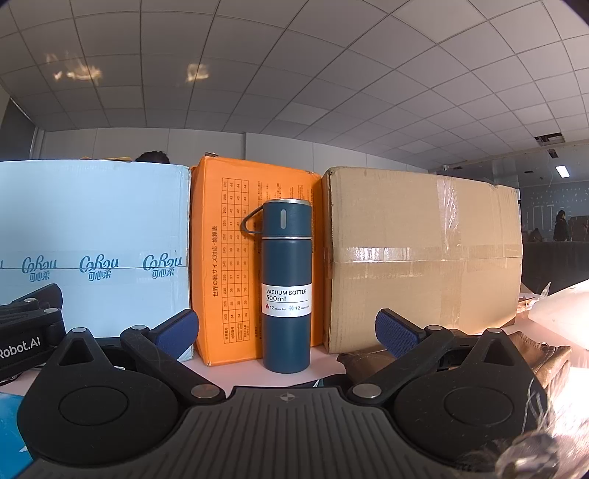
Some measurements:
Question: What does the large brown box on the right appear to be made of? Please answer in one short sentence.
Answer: It appears to be made of cardboard.

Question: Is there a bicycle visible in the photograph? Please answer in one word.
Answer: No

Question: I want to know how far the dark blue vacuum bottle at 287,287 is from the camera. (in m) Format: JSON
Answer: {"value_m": 0.337}

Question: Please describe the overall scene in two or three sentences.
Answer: The photograph shows an indoor space with a tiled ceiling, seen from just behind a black gripper. A dark blue bottle with a white label stands upright in front of a row of pale blue, orange and brown boxes. Crumpled packing material and a darker background area are visible on the right.

